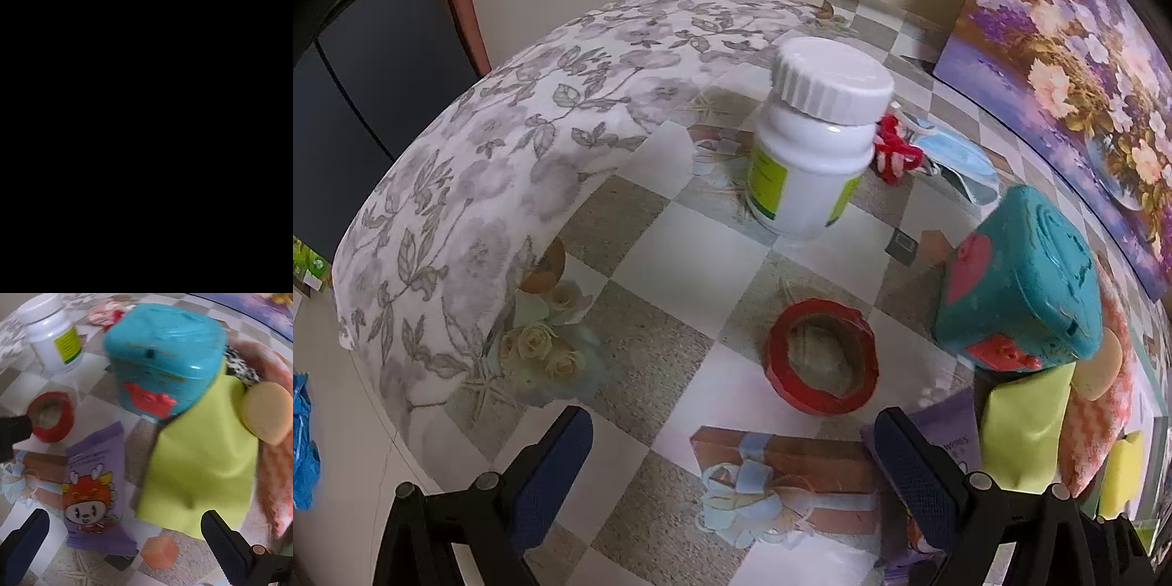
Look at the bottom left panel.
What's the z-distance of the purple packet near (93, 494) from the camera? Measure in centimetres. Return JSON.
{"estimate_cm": 11.6}
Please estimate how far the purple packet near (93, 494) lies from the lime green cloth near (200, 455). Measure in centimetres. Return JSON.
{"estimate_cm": 9.0}
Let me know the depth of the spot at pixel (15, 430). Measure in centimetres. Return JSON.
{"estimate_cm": 9.9}
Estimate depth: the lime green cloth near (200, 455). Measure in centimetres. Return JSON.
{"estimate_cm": 14.8}
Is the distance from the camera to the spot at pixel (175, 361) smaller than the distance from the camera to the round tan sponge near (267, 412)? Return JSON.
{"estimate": true}
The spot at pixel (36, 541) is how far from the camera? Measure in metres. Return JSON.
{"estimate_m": 0.073}
